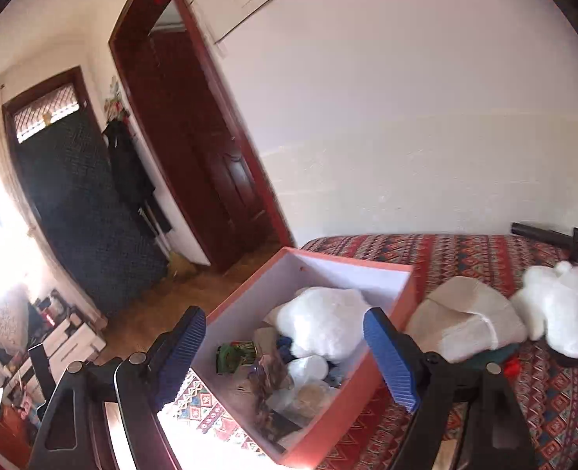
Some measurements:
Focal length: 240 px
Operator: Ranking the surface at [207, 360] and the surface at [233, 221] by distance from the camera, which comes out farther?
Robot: The surface at [233, 221], by depth.
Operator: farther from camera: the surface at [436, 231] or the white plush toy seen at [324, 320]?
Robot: The farther one is the surface at [436, 231].
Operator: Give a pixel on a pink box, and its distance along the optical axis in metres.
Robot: [347, 414], 0.225 metres
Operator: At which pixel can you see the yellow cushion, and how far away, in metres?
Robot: I don't see the yellow cushion anywhere in the frame.
